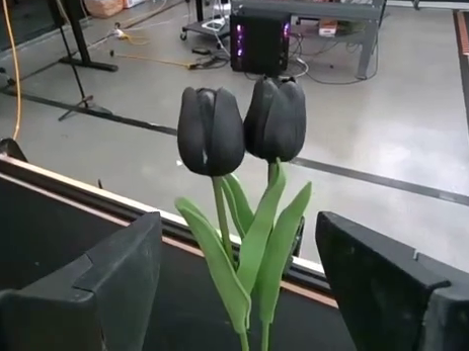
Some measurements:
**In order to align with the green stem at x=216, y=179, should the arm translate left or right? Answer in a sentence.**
Measured against the claw, the green stem at x=216, y=179 lies left.

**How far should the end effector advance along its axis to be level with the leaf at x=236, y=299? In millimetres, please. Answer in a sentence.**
Along the tool axis, the leaf at x=236, y=299 sits beyond the tool tip by 58 millimetres.

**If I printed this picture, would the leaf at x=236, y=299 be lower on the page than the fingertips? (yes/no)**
Yes.

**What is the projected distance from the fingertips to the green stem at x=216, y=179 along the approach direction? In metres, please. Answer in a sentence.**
The remaining forward travel before the fingers are even with the green stem at x=216, y=179 is 0.066 metres.

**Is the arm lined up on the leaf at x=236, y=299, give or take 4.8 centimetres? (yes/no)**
no

